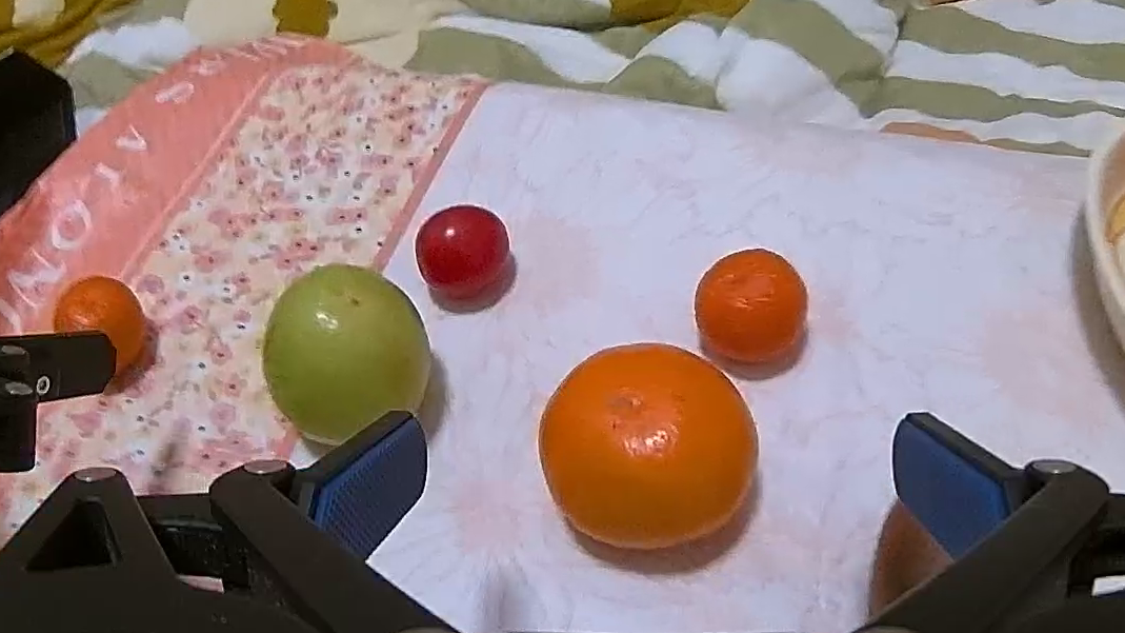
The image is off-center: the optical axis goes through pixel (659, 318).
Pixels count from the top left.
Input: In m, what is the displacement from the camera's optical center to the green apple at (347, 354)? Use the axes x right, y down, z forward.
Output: (-0.085, 0.031, 0.205)
